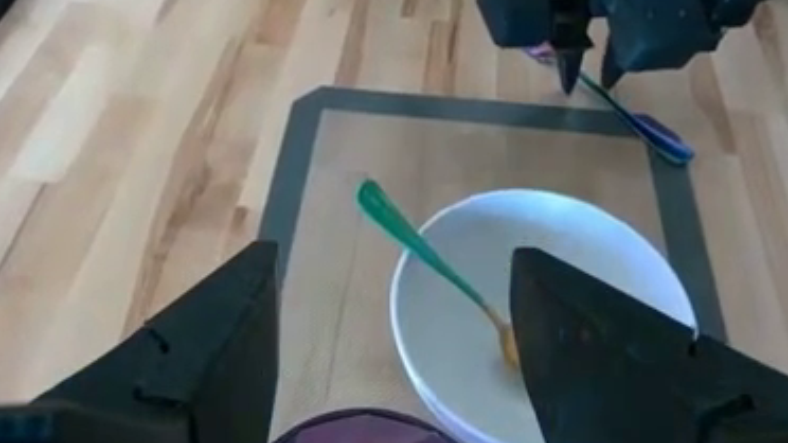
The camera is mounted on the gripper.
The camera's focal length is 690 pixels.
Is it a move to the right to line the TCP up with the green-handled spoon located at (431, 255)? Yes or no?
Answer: Yes
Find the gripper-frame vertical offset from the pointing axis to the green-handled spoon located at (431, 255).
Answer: Down: 11.8 cm
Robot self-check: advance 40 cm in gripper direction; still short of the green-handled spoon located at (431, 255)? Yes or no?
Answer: No
